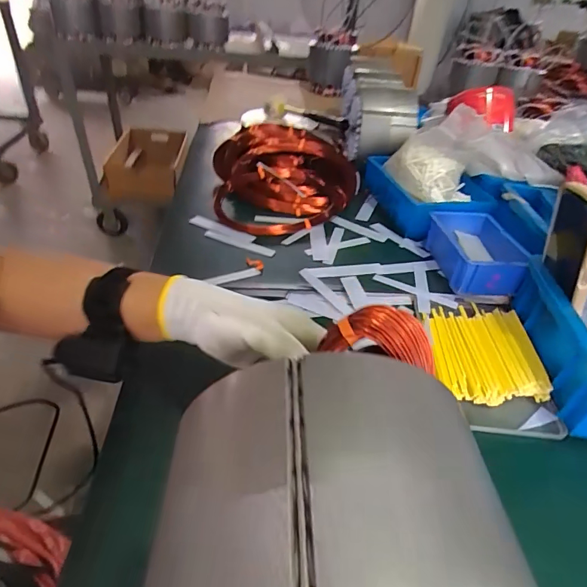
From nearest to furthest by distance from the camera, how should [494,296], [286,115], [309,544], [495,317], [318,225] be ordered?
[309,544], [495,317], [494,296], [318,225], [286,115]

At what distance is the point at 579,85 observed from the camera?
1616 mm

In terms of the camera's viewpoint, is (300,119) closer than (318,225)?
No

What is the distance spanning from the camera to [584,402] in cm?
36.9

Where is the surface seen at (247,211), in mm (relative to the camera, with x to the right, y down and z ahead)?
(-77, -139, 691)

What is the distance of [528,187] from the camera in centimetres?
63.6

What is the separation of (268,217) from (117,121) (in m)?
2.141

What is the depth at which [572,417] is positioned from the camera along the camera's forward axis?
1.263ft

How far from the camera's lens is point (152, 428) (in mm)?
355

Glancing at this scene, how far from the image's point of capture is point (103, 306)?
1.156 feet

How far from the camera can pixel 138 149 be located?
2178mm

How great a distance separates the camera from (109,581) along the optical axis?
273 mm

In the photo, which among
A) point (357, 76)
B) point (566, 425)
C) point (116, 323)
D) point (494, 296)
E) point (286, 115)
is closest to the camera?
point (116, 323)

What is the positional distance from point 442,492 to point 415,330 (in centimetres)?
9.6

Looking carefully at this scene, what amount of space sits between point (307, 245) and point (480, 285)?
0.241 m

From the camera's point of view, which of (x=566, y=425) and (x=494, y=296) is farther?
(x=494, y=296)

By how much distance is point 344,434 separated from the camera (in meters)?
0.167

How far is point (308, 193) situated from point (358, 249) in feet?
0.536

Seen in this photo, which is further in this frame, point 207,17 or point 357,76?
point 207,17

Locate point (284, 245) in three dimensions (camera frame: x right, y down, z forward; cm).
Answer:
(-1.4, -7.0, 59.8)

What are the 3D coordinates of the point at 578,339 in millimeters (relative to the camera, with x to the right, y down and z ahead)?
(271, 44, 389)

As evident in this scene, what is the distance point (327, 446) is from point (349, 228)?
20.65 inches

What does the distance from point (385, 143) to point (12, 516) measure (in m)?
0.790
